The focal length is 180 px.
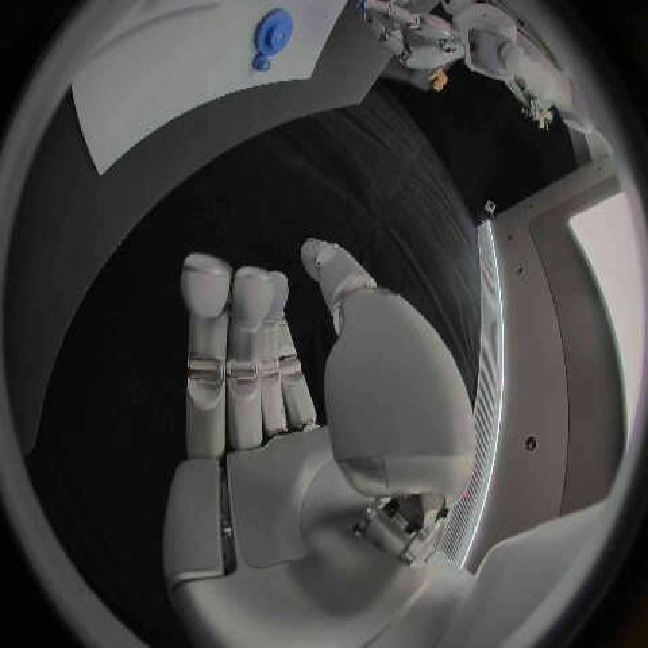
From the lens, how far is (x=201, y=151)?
8.01 inches

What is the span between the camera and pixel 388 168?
1.046 metres

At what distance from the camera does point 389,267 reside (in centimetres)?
86.6

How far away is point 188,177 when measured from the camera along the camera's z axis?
0.713 ft

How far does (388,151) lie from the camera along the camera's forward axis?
43.41 inches

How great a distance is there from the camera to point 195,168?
8.51 inches

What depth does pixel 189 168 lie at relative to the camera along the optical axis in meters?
0.205
